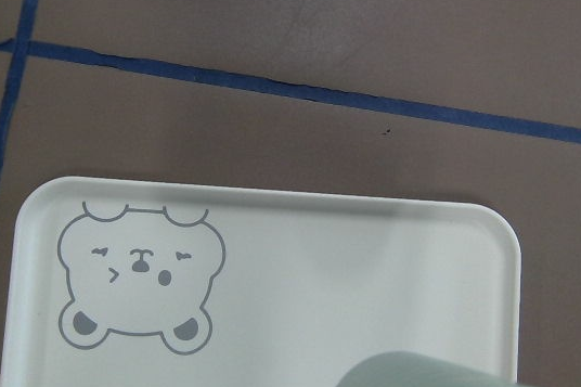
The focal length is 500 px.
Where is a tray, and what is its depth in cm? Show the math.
Pixel: (188, 322)
Edge pixels: (7, 317), (516, 339)
Size in pixels = √((516 − 7)² + (339 − 317)²) = 509 px
Real size ≈ 31.5 cm
Depth = focal length × real size / size in pixels = 500 × 31.5 / 509 = 30.9 cm
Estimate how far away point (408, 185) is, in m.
0.324
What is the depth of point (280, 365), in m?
0.312
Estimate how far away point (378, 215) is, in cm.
32.1
